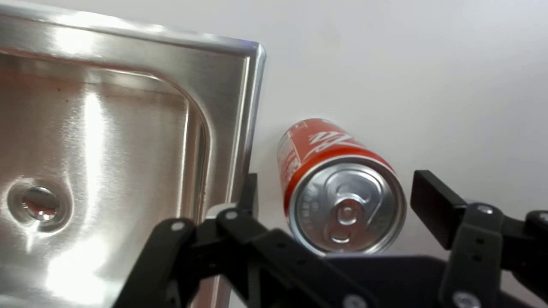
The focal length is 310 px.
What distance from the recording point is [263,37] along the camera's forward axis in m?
0.31

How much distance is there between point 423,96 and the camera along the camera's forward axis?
313mm

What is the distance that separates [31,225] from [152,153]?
0.17 metres

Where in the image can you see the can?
(325, 145)

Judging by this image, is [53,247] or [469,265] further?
[53,247]

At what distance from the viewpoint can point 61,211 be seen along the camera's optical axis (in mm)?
363

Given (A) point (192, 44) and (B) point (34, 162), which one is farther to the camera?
(B) point (34, 162)

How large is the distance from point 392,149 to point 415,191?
0.479 ft

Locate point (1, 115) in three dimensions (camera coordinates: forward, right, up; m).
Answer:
(0.332, -0.289, 0.042)

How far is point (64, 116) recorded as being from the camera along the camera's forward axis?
334 millimetres

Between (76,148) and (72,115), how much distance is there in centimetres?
3.6

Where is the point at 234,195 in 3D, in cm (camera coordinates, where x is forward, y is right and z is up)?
(26.6, -3.5, -3.4)

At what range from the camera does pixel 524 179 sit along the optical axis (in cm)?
29.4

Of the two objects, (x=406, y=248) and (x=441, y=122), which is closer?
(x=406, y=248)

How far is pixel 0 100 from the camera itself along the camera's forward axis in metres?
0.33

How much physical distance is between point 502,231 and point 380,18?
0.817ft

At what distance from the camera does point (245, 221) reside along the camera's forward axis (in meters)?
0.12

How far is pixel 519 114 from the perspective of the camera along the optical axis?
1.012 ft
